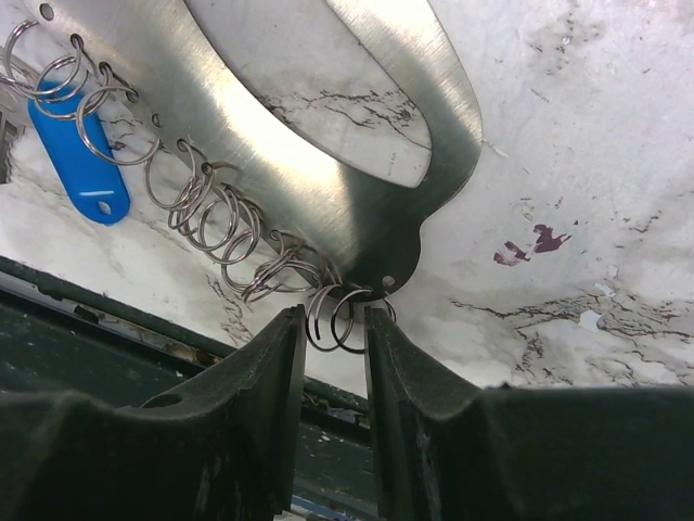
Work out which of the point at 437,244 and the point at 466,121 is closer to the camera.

point at 466,121

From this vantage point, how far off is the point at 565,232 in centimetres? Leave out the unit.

12.5

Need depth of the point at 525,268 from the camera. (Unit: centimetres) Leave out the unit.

13.3

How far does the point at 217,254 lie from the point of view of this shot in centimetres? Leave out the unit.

15.5

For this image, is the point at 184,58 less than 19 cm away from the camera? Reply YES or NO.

YES

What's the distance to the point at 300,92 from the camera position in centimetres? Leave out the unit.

12.0

